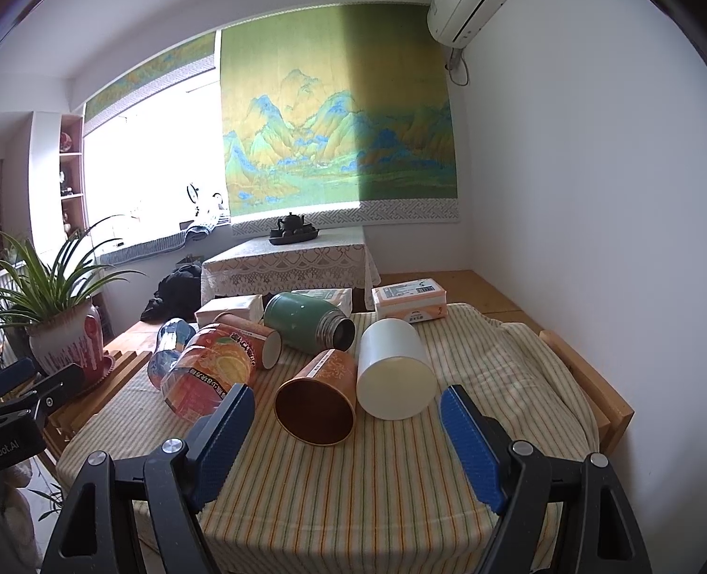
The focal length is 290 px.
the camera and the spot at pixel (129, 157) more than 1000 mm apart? yes
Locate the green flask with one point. (310, 325)
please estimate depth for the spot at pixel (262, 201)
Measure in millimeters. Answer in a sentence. In this image, the depth of the spot at pixel (262, 201) is roughly 1766 mm.
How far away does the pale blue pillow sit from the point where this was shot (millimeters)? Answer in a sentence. This image doesn't seem to have a pale blue pillow in it.
